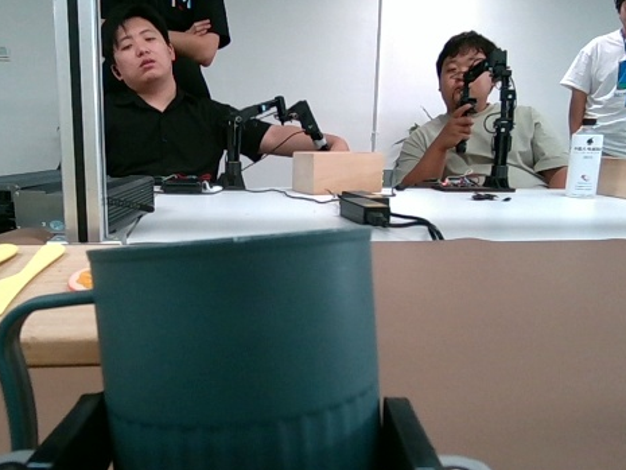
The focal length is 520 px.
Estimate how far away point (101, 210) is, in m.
0.56
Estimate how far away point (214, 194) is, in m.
1.15
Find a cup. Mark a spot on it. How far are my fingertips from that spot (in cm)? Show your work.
Where the fingertips would meet: pixel (246, 432), depth: about 16.4 cm
Cup: pixel (237, 342), depth: about 11.0 cm
Forward = object depth - fingertip depth = 11.0 - 16.4 = -5.4 cm
Right of the fingertips: about 0.2 cm
Down from the fingertips: about -4.0 cm
Total distance = sqrt(forward^2 + right^2 + down^2) = sqrt((-5.4)^2 + 0.2^2 + (-4.0)^2) = 6.7 cm
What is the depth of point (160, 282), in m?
0.11
